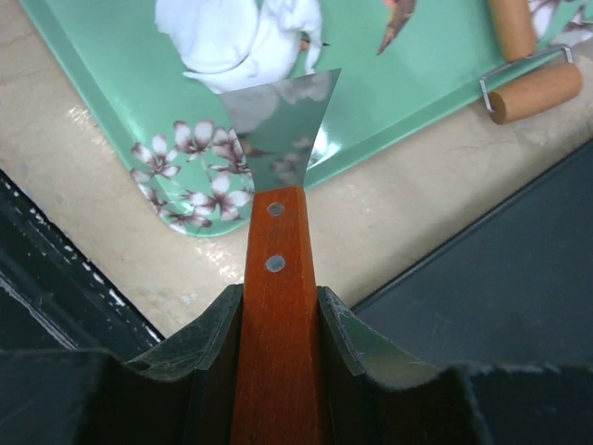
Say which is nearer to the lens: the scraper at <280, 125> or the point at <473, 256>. scraper at <280, 125>
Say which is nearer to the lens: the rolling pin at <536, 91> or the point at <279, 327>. point at <279, 327>
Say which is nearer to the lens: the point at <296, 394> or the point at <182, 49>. point at <296, 394>
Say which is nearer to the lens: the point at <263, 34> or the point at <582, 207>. point at <263, 34>
